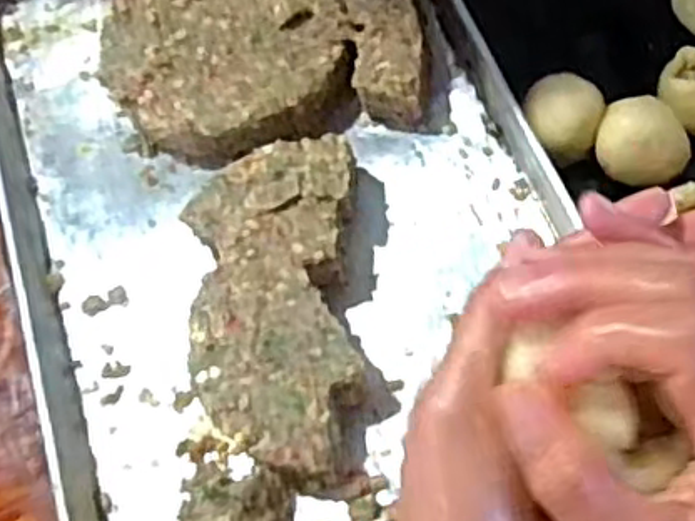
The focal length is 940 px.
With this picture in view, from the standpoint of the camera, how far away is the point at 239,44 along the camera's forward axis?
812mm

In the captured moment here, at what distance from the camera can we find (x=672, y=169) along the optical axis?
72.1 cm

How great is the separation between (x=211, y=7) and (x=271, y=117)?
129mm

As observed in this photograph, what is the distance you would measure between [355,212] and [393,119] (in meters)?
0.089

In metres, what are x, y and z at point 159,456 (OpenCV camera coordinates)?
(-0.126, 0.135, 0.729)

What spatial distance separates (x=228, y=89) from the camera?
2.608 ft

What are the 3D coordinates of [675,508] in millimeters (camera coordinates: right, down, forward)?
(92, 69, 258)

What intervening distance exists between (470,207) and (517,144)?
0.215 feet

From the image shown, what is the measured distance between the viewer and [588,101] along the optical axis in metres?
0.733

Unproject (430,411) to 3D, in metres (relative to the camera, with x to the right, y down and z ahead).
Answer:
(0.026, 0.043, 0.281)

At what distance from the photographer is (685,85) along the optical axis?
723 mm

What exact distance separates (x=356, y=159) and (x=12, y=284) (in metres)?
0.275

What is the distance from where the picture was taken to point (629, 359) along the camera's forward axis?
0.794ft

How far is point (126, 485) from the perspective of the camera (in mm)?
721

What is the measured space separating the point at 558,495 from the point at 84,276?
23.77 inches

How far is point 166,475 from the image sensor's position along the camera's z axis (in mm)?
721

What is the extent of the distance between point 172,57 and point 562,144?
1.104 feet

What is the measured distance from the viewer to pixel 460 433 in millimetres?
278
